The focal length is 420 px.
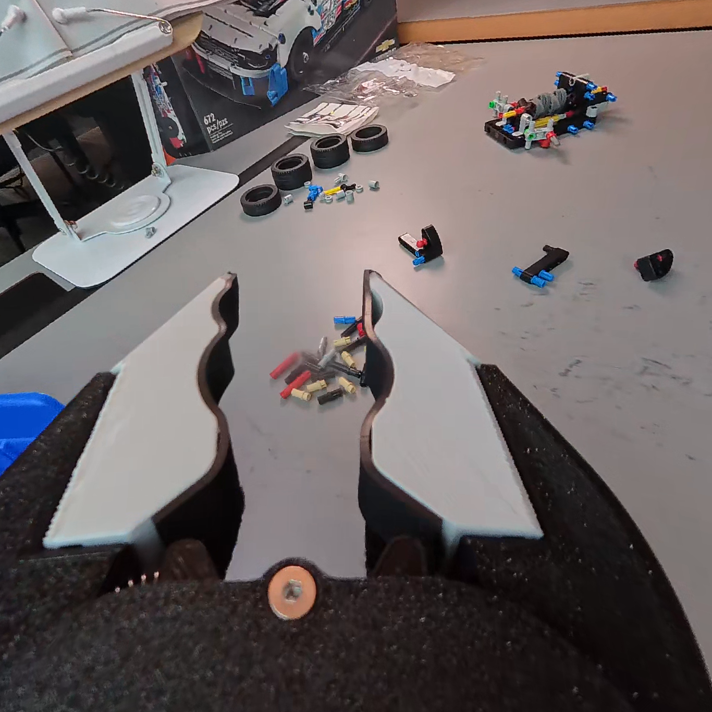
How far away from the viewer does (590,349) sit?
25.9 centimetres

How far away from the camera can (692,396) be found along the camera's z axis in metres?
0.233

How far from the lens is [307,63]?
0.586m

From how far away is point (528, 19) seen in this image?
0.597 m

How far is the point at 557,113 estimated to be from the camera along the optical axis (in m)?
0.430

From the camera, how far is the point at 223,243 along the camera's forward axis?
399 mm

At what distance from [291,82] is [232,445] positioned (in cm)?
66.8

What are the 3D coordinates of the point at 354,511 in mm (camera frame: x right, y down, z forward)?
(-3, 76, 218)

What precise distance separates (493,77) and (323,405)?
52.9 cm

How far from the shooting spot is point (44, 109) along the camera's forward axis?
1.048 feet

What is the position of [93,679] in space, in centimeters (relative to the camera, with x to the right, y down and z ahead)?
(-2.8, 3.4, 4.5)

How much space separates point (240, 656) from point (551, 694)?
0.033 m

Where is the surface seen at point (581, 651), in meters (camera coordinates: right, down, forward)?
(0.026, 0.035, 0.056)

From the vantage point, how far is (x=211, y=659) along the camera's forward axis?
4.7cm

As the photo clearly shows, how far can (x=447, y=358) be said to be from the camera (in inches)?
3.95
